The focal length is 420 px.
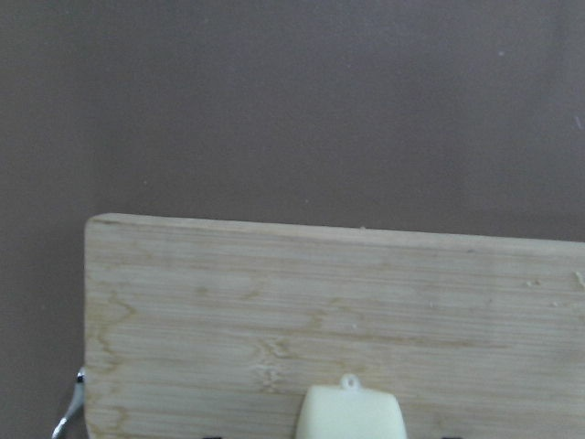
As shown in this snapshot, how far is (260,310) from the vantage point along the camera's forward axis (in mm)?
156

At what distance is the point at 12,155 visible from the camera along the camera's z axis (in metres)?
0.173

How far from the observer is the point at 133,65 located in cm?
16.8

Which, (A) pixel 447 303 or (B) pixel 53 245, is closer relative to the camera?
(A) pixel 447 303

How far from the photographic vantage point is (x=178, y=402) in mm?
160

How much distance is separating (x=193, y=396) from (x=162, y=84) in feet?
0.400

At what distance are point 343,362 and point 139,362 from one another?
0.251ft

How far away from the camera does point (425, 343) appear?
6.15 inches

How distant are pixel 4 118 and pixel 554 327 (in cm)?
22.9

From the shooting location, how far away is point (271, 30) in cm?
16.5

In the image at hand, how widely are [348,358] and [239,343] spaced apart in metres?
0.041

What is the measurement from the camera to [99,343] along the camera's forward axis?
159 mm

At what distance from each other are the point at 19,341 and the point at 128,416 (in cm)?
6.2

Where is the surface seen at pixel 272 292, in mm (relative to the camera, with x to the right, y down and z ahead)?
(-8, 27, 155)

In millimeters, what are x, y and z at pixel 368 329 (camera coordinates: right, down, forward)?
(28, 41, 156)

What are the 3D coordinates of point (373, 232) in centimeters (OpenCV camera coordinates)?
(3.0, 0.5, 15.8)

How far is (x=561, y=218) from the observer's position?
0.169 m

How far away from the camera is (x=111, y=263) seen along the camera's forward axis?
0.156m

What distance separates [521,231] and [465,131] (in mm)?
46
